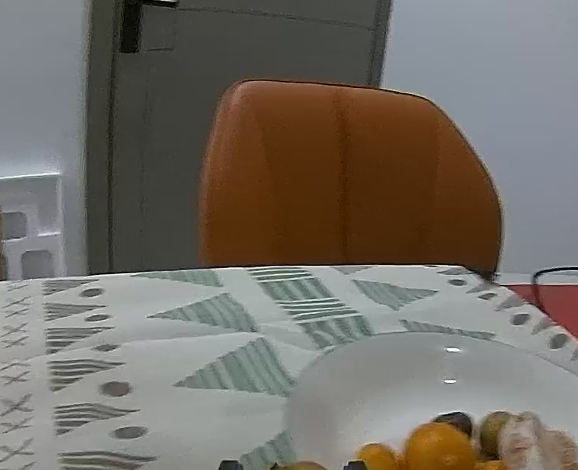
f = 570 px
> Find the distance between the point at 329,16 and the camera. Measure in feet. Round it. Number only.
5
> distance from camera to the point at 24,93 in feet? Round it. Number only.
5
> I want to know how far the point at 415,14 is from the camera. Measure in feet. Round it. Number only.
5
